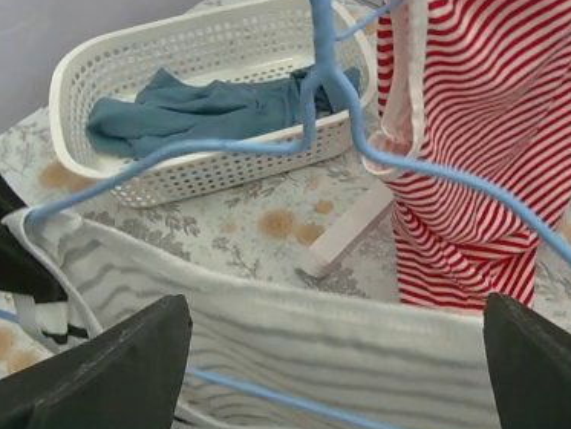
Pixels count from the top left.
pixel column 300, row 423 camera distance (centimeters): 28.2
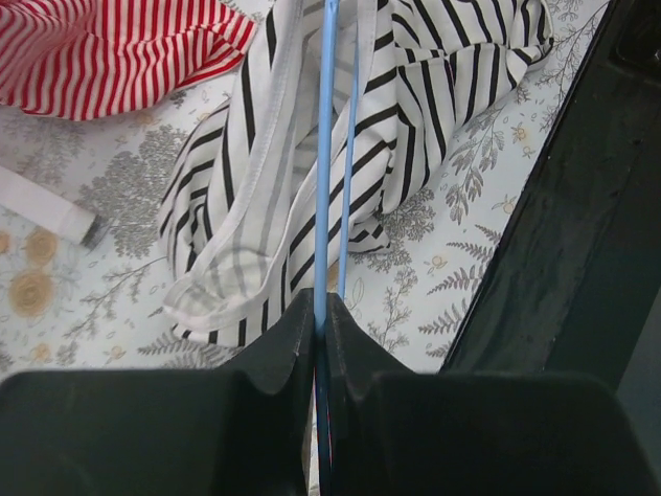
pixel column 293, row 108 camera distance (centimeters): 26.9
